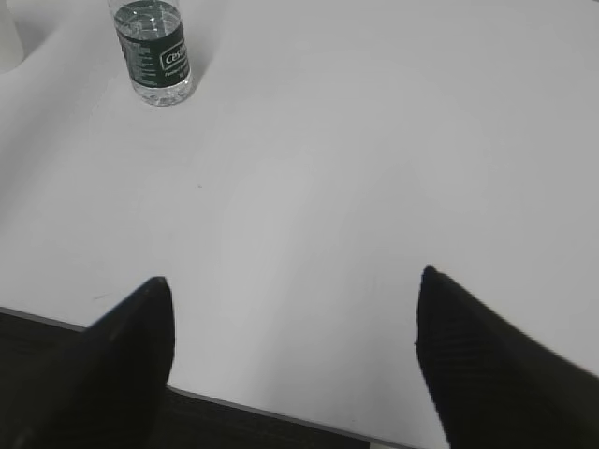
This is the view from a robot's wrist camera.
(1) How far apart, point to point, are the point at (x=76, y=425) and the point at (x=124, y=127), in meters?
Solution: The distance is about 0.408 m.
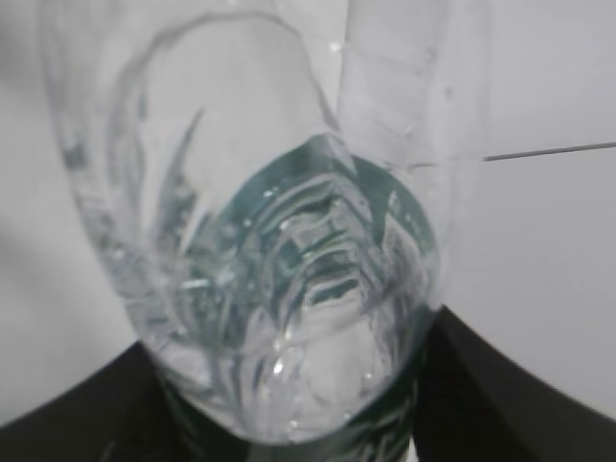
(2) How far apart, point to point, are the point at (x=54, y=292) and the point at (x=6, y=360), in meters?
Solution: The distance is about 0.037 m.
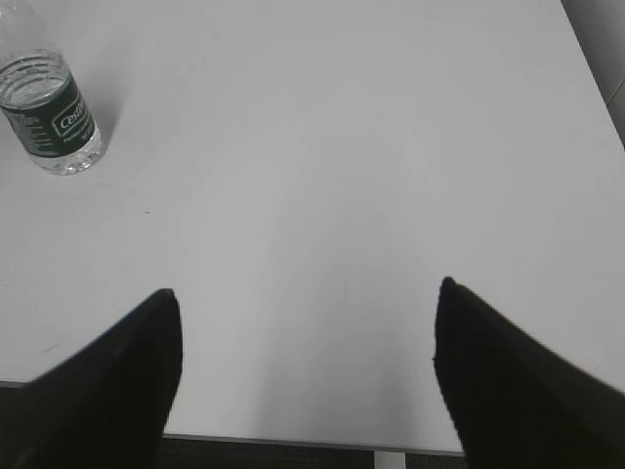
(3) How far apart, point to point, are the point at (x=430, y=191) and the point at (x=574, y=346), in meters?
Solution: The distance is about 0.159 m.
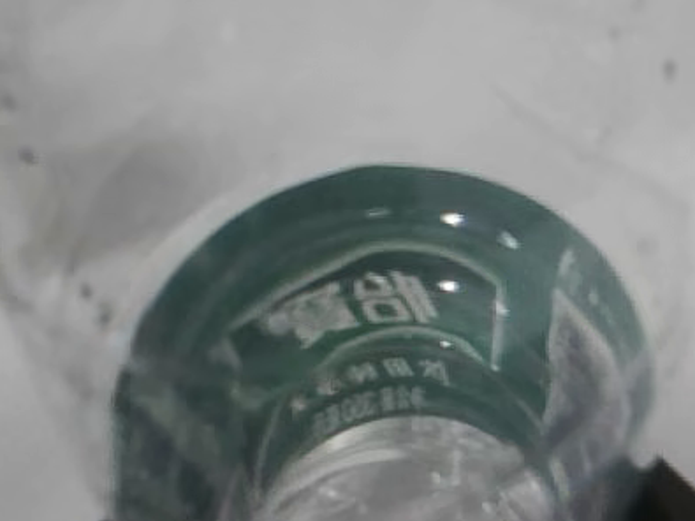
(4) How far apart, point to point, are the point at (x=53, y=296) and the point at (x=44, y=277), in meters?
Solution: The distance is about 0.010 m.
